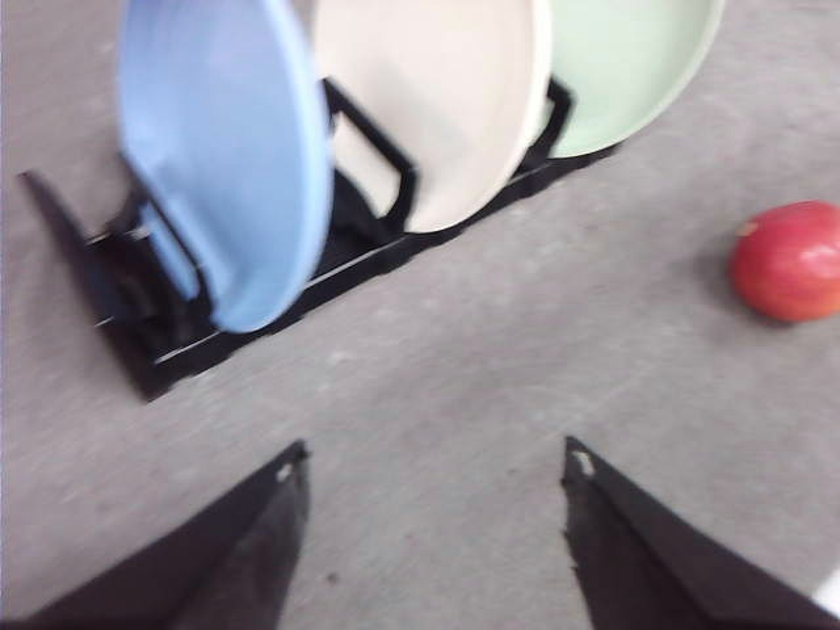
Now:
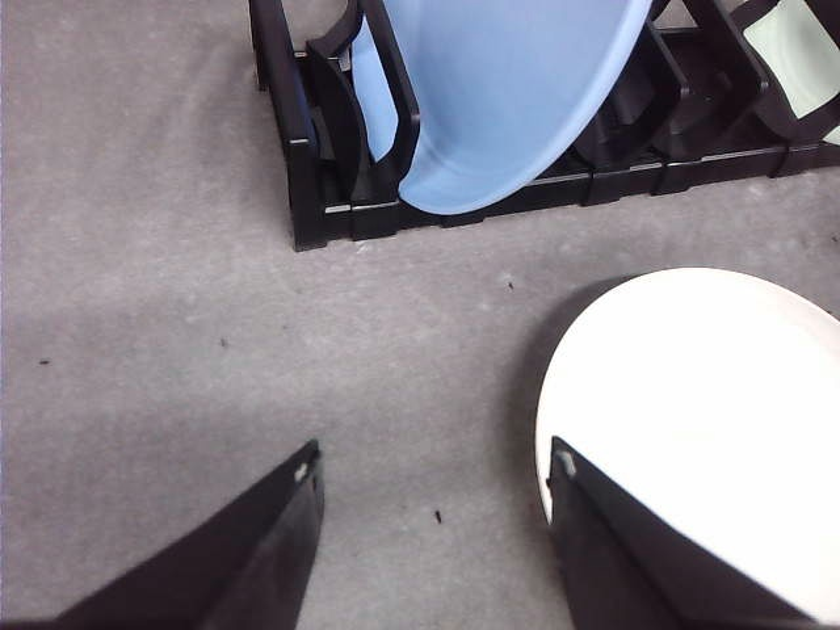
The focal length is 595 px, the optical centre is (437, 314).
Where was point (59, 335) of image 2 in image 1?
out of view
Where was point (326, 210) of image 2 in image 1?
[156, 362]
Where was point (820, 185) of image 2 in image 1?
[569, 189]
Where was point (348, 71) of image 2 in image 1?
[145, 238]
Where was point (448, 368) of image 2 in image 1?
hidden
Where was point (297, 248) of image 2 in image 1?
[146, 400]
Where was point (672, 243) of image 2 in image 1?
[464, 278]
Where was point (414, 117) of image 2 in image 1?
[200, 266]
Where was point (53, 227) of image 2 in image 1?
out of view
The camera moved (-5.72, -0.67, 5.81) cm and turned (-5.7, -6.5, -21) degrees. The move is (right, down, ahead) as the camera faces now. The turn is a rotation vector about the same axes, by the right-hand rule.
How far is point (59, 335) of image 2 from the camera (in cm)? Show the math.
Same point in image 1: out of view, so can't triangulate
Depth by eye: about 26.7 cm
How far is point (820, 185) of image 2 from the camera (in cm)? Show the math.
Same point in image 1: (569, 189)
Lens distortion: small
Without the rotation = (569, 189) rotated by (5.7, 6.5, 21) degrees = (694, 194)
Disparity in x = 694 - 820 = -126 px
Pixels from centre = 694 - 437 = 257 px
Depth = (focal length * move right - pixels from centre * move ahead) / disparity = (595 * (-5.72) - 257 * 5.81) / (-126) = (-3403.4 - 1493.17) / (-126) = -4896.57 / (-126) = 38.9 cm
